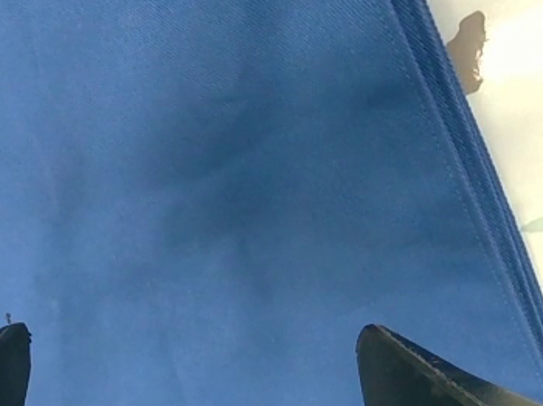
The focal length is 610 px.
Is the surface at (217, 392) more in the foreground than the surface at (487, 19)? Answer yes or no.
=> no
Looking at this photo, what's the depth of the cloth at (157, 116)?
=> around 169 mm
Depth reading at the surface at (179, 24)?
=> around 158 mm
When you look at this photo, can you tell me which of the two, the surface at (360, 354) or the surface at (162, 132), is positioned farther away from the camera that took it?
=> the surface at (162, 132)
